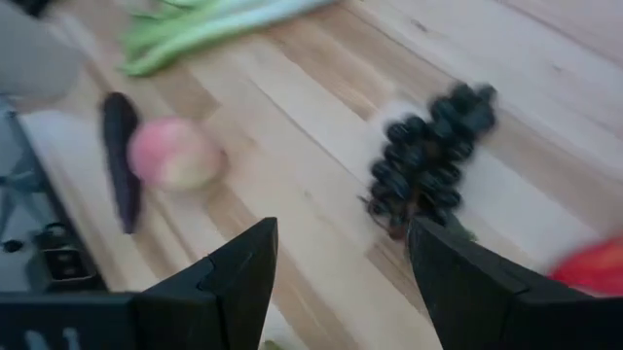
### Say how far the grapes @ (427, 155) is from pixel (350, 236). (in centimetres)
Estimated: 9.6 cm.

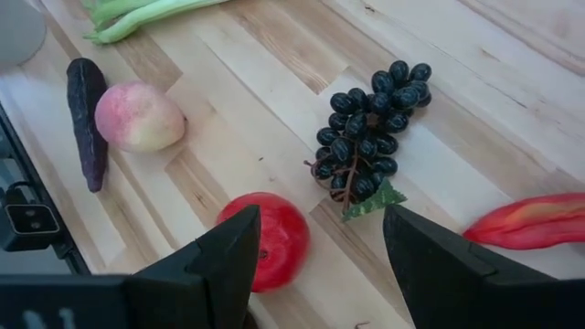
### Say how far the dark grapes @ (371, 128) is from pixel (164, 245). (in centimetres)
Estimated: 24.6 cm.

